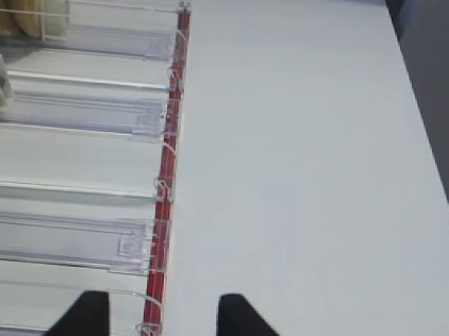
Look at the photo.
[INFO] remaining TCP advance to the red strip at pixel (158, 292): 6.7in
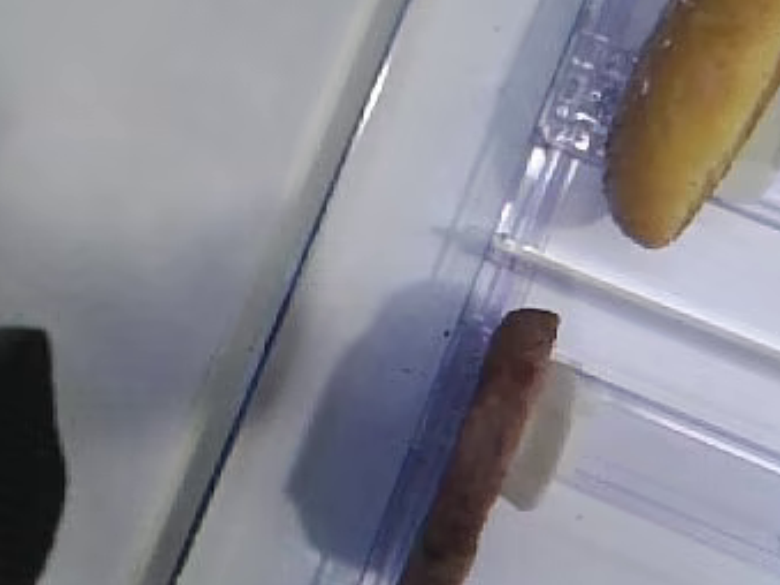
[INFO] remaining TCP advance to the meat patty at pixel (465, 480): 4.4in
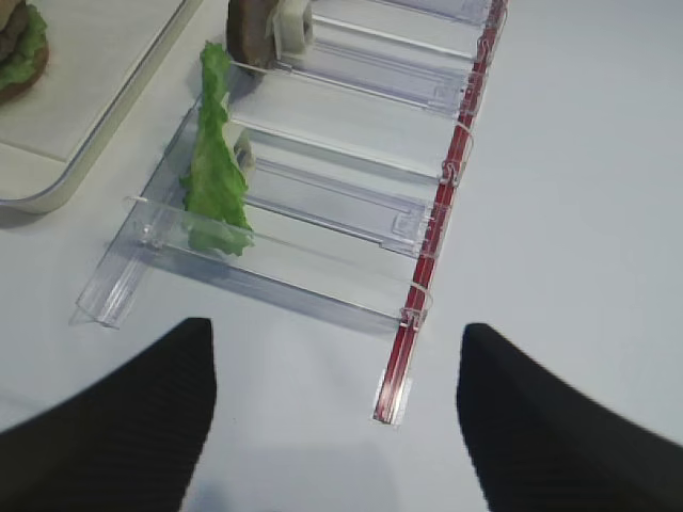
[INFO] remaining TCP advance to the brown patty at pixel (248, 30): 9.6in
